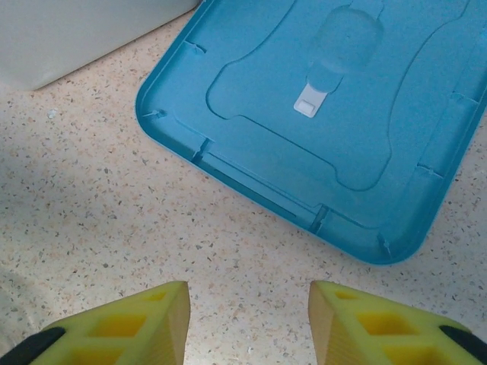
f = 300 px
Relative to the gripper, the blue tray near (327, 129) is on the right.
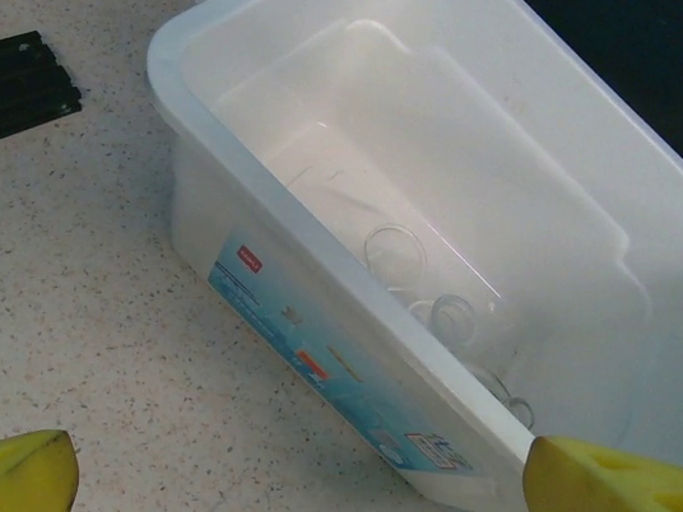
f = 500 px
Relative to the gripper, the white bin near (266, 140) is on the left.
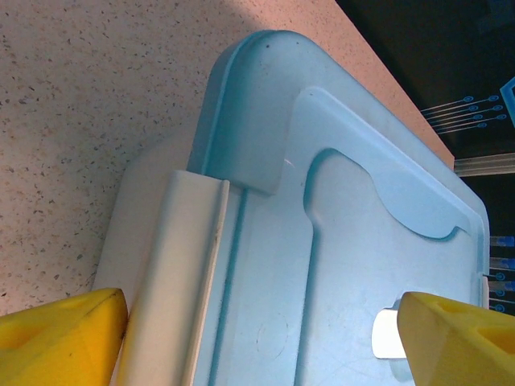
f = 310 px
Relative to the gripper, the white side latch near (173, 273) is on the left.
